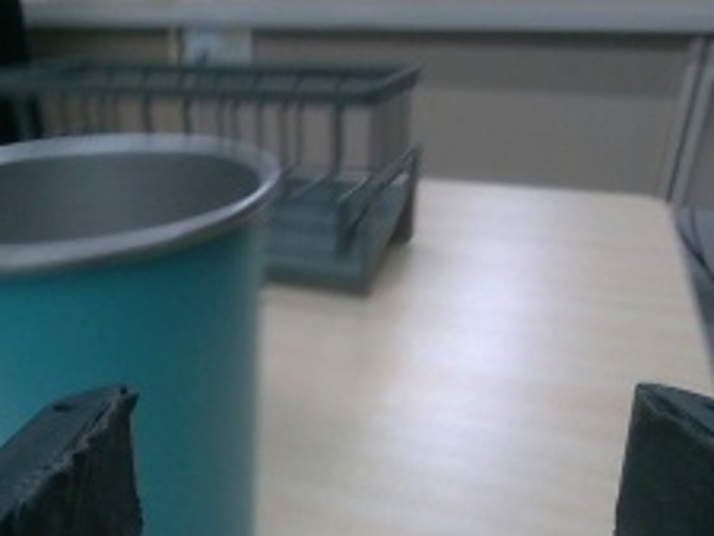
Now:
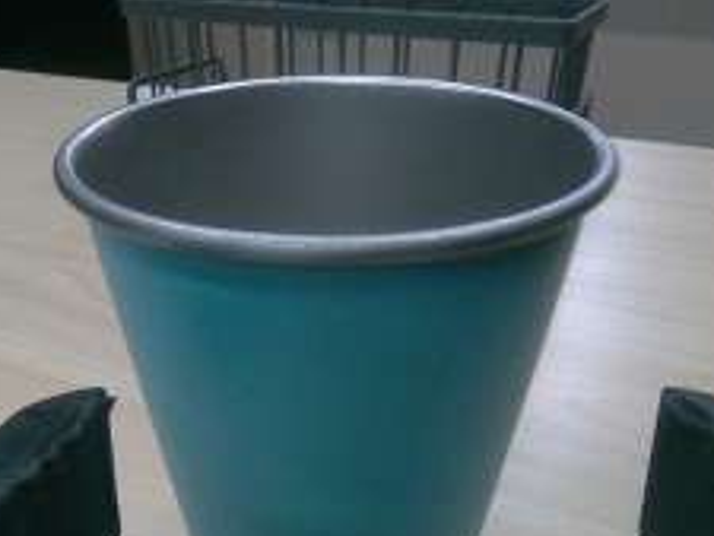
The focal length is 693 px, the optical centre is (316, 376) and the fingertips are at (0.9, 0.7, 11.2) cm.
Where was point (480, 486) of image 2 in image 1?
[244, 461]
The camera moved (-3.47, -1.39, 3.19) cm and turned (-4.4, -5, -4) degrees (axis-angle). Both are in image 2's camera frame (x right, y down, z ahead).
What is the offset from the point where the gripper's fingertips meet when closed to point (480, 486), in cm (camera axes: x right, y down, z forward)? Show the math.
Same point in image 1: (244, 461)
Lens distortion: small
Corrected for the turn = (244, 461) rotated by (4.4, 5, 4) degrees = (301, 404)
Parallax in x = 301 - 480 = -179 px
Pixels from centre = 301 - 316 = -15 px
Depth = (focal length × move right - pixels from centre × move ahead) / parallax = (693 × (-3.47) - (-15) × 3.19) / (-179) = (-2404.71 - (-47.85)) / (-179) = -2356.86 / (-179) = 13.2 cm
Right of the camera = (x - centre x) × depth / focal length = (480 - 316) × 13.2 / 693 = 3.1 cm
Down from the camera = (y - centre y) × depth / focal length = (486 - 376) × 13.2 / 693 = 2.1 cm
Offset = (right, down, depth) - fingertips = (3.1, 2.1, 13.2) - (0.9, 0.7, 11.2) = (2.2, 1.4, 2.0) cm
If I closed now, would that point be between the fingertips? no
